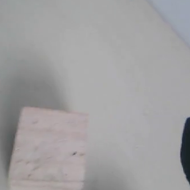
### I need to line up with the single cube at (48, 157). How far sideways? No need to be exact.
Probably 23 mm to the left.

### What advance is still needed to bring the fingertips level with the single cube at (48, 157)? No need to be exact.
Around 85 mm forward.

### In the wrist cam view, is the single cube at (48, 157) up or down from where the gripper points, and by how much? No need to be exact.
I'd say 84 mm down.

